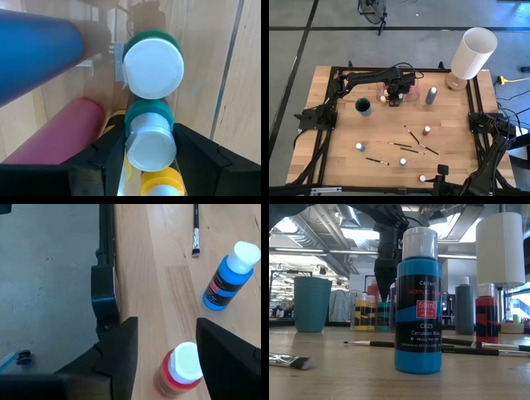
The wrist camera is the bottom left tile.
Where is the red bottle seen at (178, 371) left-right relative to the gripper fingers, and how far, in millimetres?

10 mm right or so.

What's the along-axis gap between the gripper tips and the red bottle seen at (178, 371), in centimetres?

Approx. 3.4 cm.

